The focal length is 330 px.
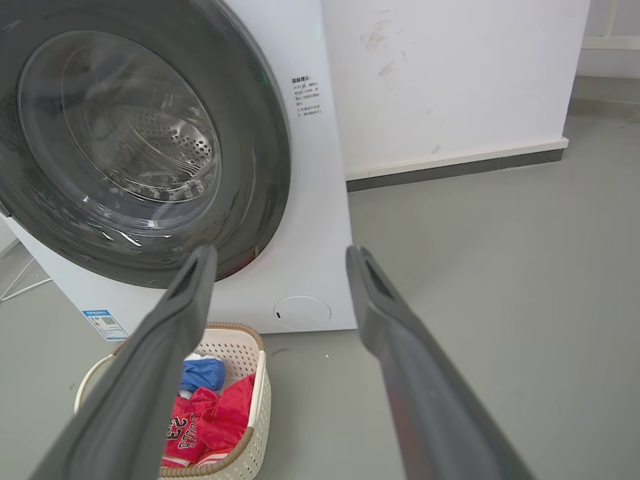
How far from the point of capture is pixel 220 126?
39.8 centimetres

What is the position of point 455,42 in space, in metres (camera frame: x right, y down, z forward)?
(0.349, -0.514, 0.891)

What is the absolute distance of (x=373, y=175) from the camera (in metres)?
1.104

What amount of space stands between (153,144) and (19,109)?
18.6cm

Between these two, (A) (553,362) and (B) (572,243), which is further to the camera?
(B) (572,243)

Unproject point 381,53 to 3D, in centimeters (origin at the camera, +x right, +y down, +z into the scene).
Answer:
(16.2, -50.1, 89.9)

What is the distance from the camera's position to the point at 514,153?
41.79 inches

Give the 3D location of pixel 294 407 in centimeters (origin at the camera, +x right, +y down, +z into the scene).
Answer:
(-4.9, 30.7, 60.4)

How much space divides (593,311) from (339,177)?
0.581 meters

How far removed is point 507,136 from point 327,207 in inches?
32.11

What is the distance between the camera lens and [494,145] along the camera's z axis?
1.063 meters

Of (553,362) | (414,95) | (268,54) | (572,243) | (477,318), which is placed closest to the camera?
(268,54)

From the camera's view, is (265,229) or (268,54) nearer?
(268,54)

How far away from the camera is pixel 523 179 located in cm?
104.9

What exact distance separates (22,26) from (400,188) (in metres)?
1.000

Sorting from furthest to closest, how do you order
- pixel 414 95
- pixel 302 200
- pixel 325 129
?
pixel 414 95, pixel 302 200, pixel 325 129

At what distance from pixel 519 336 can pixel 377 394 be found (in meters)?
0.290

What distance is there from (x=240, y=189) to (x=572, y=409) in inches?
24.13

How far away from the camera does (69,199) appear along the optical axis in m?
0.492

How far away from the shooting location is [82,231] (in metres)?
0.504

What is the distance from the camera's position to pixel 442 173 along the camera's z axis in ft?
3.639

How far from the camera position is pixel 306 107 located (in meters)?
0.405

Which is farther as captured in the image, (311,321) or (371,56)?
(371,56)
